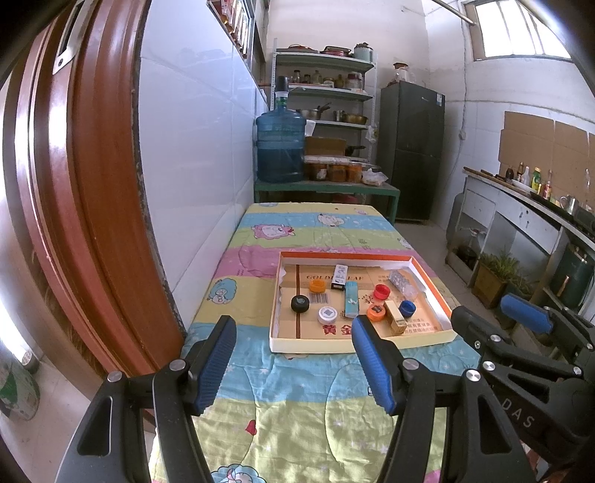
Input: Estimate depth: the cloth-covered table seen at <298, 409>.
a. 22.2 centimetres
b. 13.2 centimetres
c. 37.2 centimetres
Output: a
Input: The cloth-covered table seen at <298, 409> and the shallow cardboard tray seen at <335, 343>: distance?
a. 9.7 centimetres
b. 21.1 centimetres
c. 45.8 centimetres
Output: a
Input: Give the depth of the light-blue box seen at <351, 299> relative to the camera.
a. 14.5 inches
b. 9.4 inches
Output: a
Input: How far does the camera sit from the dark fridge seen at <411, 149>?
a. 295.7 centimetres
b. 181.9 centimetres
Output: b
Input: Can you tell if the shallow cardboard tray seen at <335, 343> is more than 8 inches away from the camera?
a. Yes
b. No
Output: a
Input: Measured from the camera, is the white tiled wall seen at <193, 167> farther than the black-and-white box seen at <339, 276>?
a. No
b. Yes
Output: a
